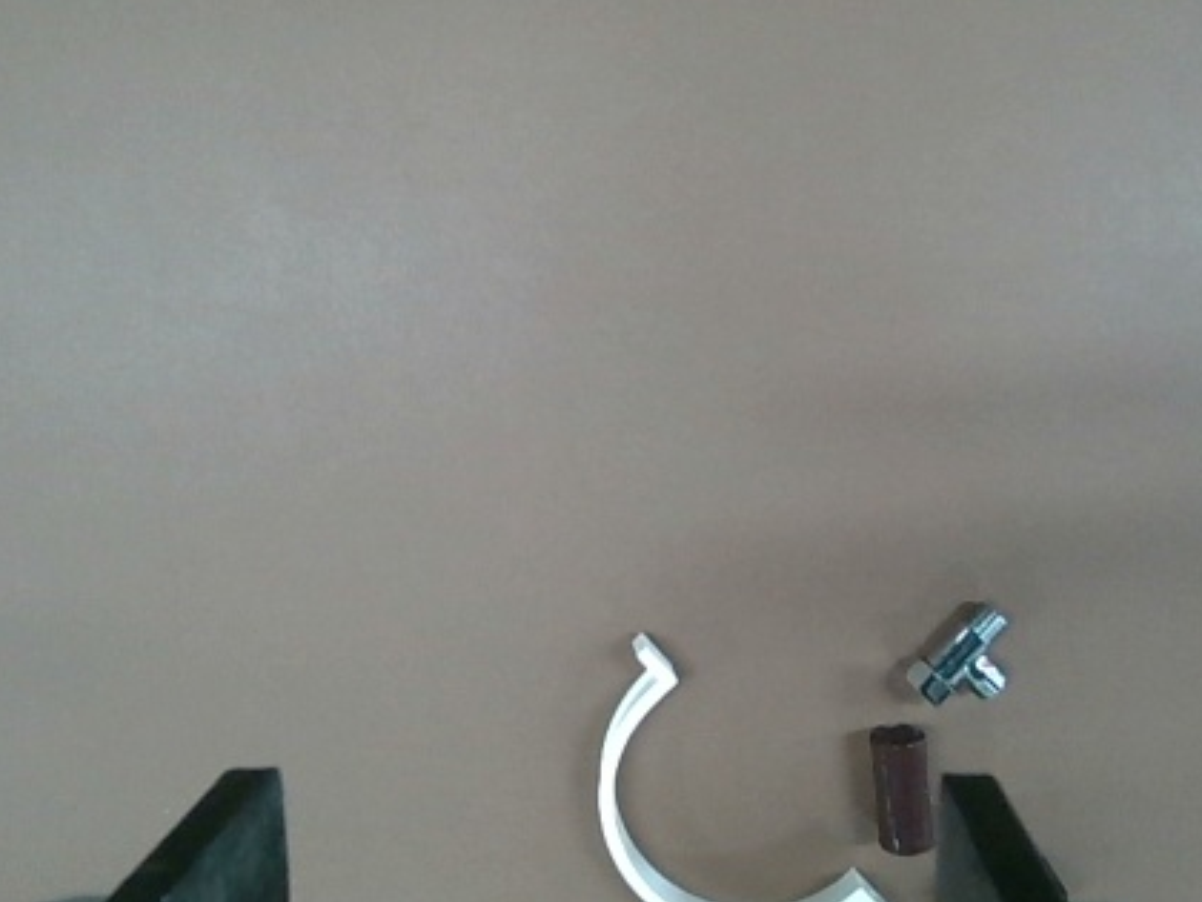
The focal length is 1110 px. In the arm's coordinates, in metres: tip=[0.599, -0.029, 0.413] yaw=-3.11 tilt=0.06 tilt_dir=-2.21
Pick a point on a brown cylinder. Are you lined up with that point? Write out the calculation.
Brown cylinder: at (897, 745)
Where the gripper would land: (632, 505)
Error right in the image ~ 0.134 m
Error up in the image ~ -0.127 m
Image right, in the arm's axes = (cos(yaw), sin(yaw)) = (cos(-3.11), sin(-3.11)) = (-1.000, -0.032)
Image up, in the arm's axes = (-sin(yaw), cos(yaw)) = (0.032, -1.000)
Move = error right * image right + error up * image up = 0.134 * (-1.000, -0.032) + (-0.127) * (0.032, -1.000) = (-0.138, 0.123) m
Goal = tip + move = (0.599, -0.029) + (-0.138, 0.123) = (0.461, 0.094) m
Distance to move = sqrt((-0.138)**2 + 0.123**2) = 0.185 m
Lined up (within 0.02 m)? 0.185 >= 0.02, so no
